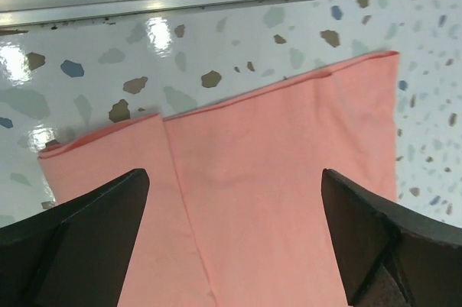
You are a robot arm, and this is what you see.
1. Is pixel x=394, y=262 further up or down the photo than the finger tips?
down
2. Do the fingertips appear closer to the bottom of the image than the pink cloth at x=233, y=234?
no
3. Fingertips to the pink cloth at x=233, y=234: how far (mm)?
187 millimeters
